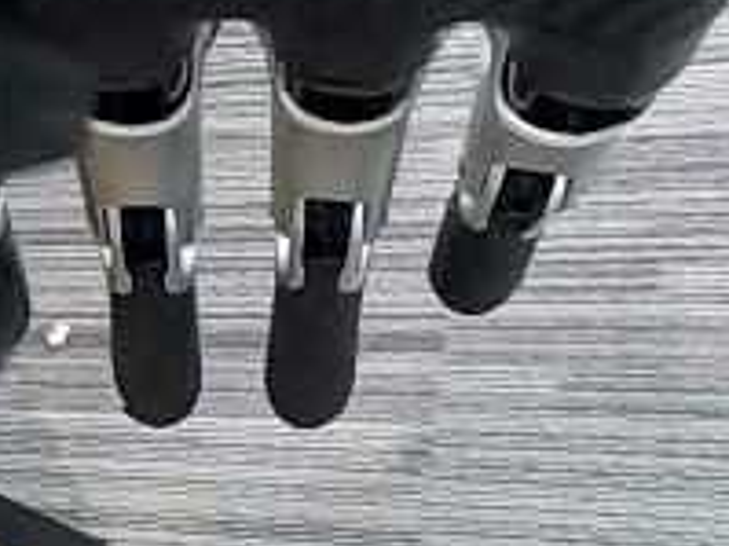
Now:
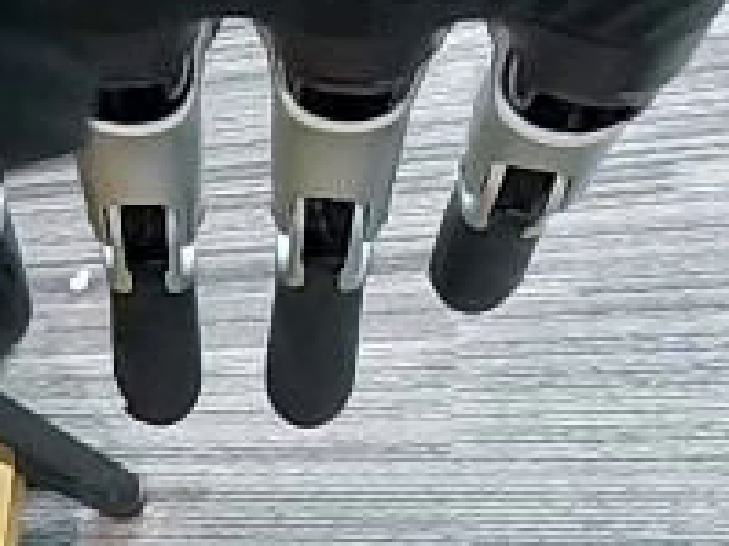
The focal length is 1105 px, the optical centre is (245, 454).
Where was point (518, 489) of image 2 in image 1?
out of view
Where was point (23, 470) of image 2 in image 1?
out of view
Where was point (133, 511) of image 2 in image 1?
out of view
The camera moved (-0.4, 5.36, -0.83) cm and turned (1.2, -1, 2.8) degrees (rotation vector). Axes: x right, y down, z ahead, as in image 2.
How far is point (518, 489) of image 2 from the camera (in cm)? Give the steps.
Same point in image 1: out of view, so can't triangulate
Estimated depth ≈ 56.7 cm
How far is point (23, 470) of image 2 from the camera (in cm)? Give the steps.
Same point in image 1: out of view, so can't triangulate
Estimated depth ≈ 56.5 cm
